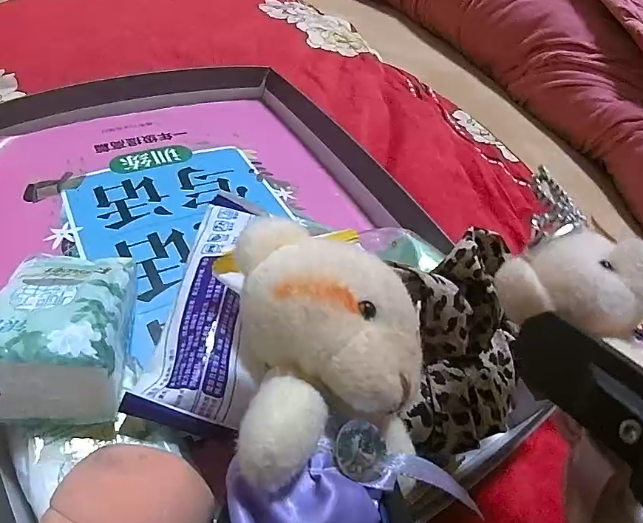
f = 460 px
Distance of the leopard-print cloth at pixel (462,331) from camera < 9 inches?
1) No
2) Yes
2) Yes

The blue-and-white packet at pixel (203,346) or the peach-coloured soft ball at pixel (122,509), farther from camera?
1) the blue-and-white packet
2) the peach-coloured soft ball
1) the blue-and-white packet

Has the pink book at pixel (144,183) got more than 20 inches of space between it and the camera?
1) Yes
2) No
2) No

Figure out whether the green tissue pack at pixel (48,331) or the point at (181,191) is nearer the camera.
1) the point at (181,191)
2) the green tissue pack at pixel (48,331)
2) the green tissue pack at pixel (48,331)

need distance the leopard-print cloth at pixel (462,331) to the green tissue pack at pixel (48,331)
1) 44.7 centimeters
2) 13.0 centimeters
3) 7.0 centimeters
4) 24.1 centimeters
2) 13.0 centimeters

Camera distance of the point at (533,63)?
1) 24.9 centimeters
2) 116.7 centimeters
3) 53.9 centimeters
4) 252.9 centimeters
3) 53.9 centimeters

